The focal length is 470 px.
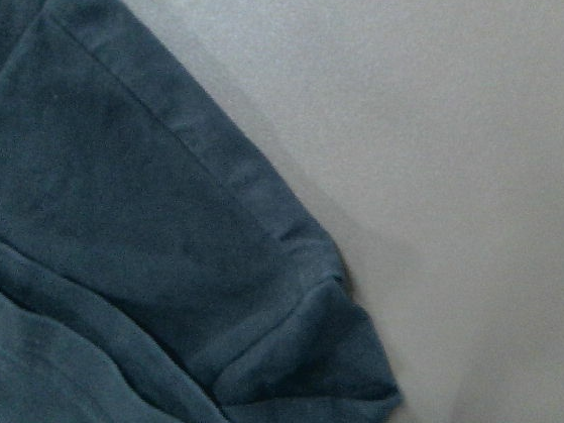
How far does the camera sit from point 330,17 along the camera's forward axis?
0.141 m

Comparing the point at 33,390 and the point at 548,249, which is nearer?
the point at 548,249

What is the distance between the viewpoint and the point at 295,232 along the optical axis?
5.67 inches

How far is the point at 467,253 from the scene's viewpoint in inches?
5.45

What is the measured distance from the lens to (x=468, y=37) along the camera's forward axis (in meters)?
0.134

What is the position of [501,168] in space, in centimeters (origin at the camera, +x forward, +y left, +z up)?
(13.5, -6.4, 1.3)

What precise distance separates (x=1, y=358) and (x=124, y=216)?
69mm

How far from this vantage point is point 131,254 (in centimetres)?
15.5

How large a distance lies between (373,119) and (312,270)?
0.162 feet

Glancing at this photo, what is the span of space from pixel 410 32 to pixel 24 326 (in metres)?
0.159

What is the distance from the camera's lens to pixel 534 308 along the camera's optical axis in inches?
5.35

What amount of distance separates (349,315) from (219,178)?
0.192 ft

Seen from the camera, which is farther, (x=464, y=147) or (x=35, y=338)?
(x=35, y=338)

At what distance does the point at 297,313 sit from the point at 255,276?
1.8 centimetres

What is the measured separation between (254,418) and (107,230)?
0.077 meters

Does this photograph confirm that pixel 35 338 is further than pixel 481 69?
Yes

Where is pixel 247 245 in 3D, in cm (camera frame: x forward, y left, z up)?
(14.8, 1.1, -1.1)

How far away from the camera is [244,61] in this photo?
147 millimetres

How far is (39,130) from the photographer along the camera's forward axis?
15.7cm

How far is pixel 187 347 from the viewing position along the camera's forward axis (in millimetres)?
153

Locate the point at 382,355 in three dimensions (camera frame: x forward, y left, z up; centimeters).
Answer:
(14.5, -3.1, -4.5)
